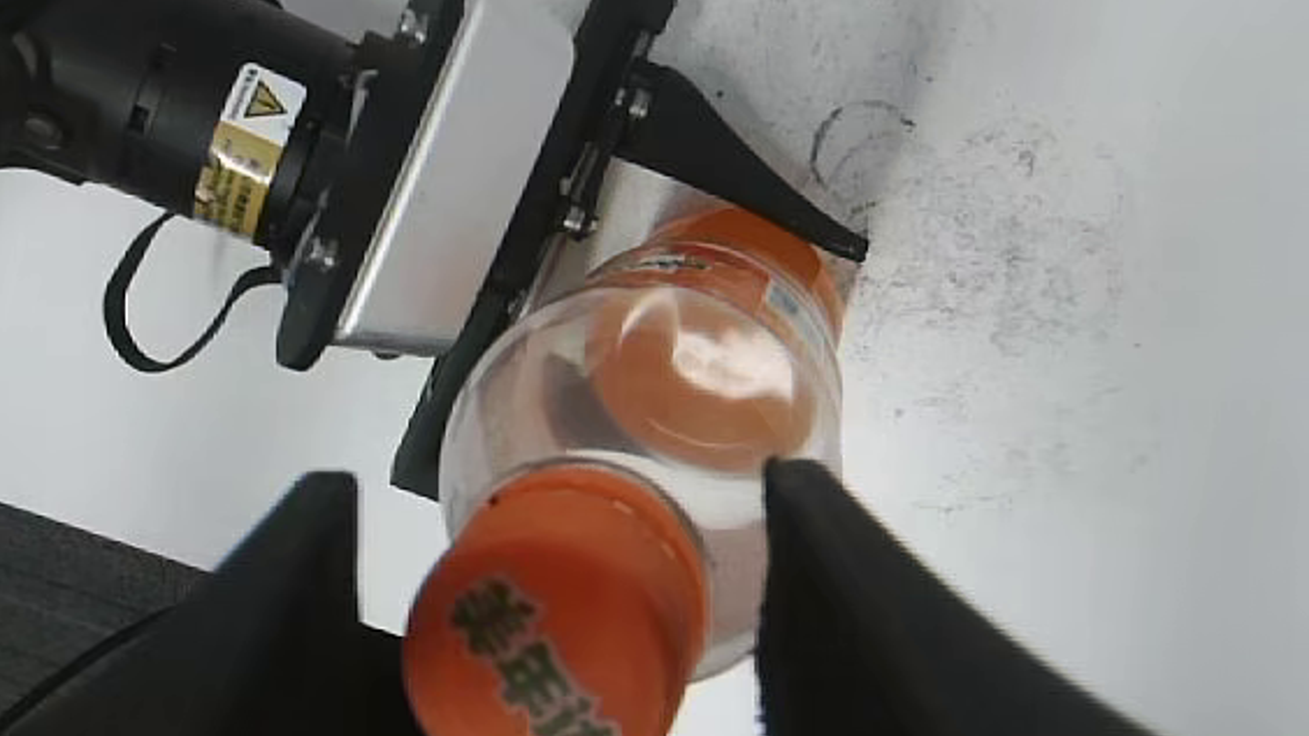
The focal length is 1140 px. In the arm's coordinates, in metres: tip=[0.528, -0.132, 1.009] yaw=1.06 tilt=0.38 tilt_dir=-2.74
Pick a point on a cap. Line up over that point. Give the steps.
Cap: pixel (555, 653)
Where the gripper would land: (560, 556)
Gap right in the picture ≈ 0.004 m
Gap up in the picture ≈ -0.003 m
Picture right, in the arm's axes = (cos(yaw), sin(yaw)) = (cos(1.06), sin(1.06)) = (0.489, 0.872)
Picture up, in the arm's axes = (-sin(yaw), cos(yaw)) = (-0.872, 0.489)
Move = gap right * picture right + gap up * picture up = 0.004 * (0.489, 0.872) + (-0.003) * (-0.872, 0.489) = (0.005, 0.002) m
New position = tip + move = (0.528, -0.132) + (0.005, 0.002) = (0.533, -0.130) m
Distance to move = sqrt(0.005^2 + 0.002^2) = 0.005 m
Lined up already (within 0.02 m)? 0.005 < 0.02, so yes
